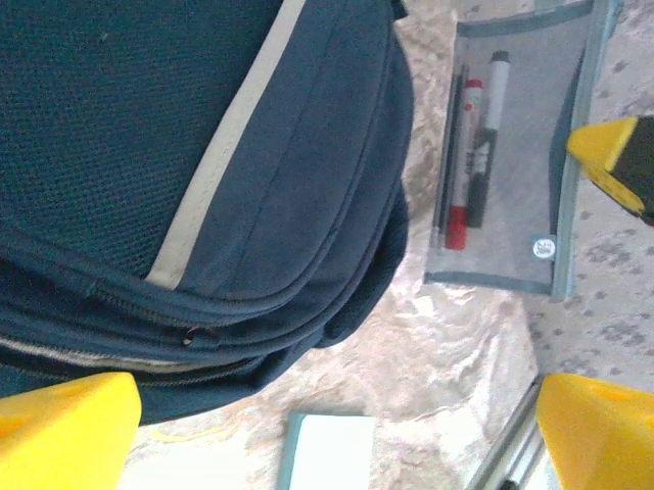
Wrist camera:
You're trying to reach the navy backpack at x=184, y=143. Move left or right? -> Left.
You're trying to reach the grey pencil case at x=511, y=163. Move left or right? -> Right.
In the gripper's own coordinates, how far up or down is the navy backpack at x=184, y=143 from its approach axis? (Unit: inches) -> 1.6 in up.
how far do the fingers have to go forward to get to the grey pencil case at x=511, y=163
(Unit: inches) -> About 8.2 in.
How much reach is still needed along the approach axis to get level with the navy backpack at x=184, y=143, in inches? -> About 2.9 in.
